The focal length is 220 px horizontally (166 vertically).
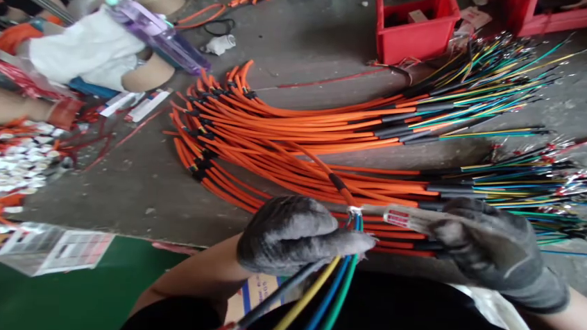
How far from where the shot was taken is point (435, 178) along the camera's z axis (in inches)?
14.14

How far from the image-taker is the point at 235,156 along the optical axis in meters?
0.521

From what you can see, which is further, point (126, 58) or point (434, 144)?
point (126, 58)

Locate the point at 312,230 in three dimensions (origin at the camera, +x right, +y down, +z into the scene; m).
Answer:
(0.013, 0.058, 0.141)

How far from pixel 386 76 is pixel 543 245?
0.530 m

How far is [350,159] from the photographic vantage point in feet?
1.489

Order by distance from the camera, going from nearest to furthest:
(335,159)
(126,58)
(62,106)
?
1. (335,159)
2. (126,58)
3. (62,106)

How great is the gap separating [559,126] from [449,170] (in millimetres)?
219

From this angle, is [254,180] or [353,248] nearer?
[353,248]

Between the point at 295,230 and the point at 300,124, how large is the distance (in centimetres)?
39.2

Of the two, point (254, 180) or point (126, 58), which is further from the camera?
point (126, 58)

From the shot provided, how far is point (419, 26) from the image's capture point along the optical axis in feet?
1.384

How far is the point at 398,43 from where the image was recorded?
46.6 cm

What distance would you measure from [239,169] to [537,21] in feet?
2.451

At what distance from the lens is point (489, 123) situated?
37.6 centimetres

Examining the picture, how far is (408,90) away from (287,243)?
0.500 meters

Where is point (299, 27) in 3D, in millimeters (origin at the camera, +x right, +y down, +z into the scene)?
(23, -603, 737)

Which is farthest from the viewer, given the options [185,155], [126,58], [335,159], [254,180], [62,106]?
[62,106]

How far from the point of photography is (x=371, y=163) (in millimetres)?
434

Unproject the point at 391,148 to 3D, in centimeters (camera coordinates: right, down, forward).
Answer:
(20.5, -4.5, 42.9)

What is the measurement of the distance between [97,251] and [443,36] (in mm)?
2370

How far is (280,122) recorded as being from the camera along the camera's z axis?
0.514 metres

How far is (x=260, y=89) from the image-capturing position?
67.1 centimetres
